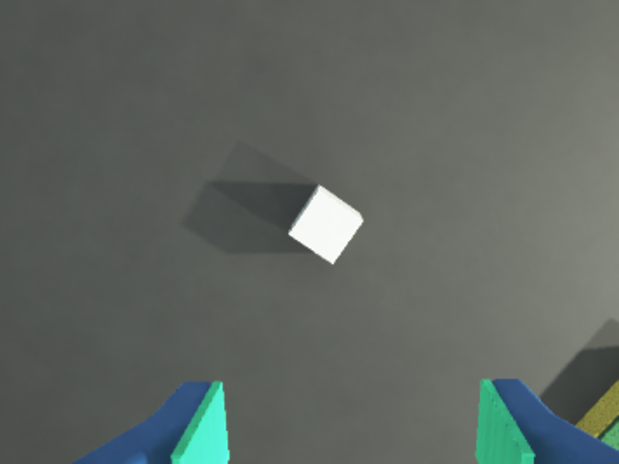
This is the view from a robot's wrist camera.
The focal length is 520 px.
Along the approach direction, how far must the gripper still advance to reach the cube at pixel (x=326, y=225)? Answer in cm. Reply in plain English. Along the gripper's pointing direction, the cube at pixel (x=326, y=225) lies ahead of the fingertips by 28.0 centimetres.
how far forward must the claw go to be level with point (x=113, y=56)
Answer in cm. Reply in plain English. In the pointing direction, the distance still to close between the jaws and point (x=113, y=56) is 31.2 centimetres.
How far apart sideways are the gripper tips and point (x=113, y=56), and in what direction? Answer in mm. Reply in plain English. I need to move sideways to line up with point (x=113, y=56), and the move is 177 millimetres to the left.
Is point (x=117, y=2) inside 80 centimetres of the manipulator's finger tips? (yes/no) yes
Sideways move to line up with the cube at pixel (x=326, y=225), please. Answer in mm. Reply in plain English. For the fingers to line up with the cube at pixel (x=326, y=225), the hand should shift 18 millimetres to the left.
